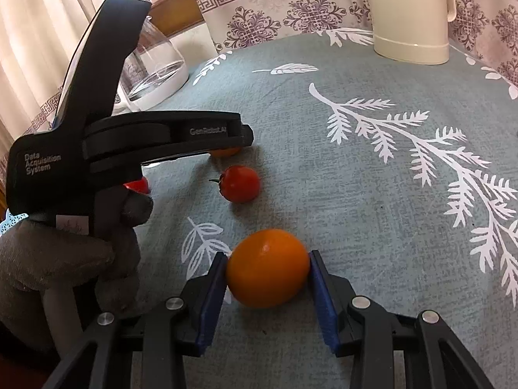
If the two objects were actually the same size, which would look smaller in the image, the smaller tomato at (240, 183) or the orange at (268, 267)?
Answer:
The smaller tomato.
If a scanner read this picture from top to bottom, which of the orange at (268, 267) or the smaller tomato at (240, 183) would get scanned first?
Answer:
The smaller tomato.
Suppose scene points in front of the lens get negative z values. Which object's z is the minimum of the two, the smaller tomato at (240, 183) or the orange at (268, 267)?
Answer:
The smaller tomato.
